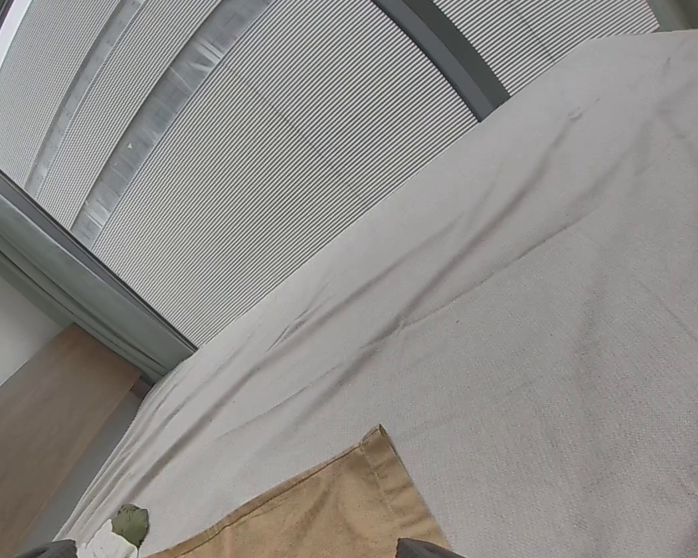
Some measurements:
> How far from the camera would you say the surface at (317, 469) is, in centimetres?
28.6
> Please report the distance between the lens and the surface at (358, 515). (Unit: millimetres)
217
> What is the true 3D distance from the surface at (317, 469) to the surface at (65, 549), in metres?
0.263
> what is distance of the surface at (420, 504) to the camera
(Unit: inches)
7.9
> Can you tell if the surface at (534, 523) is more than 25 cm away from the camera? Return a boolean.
false
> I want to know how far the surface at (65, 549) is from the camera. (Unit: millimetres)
49
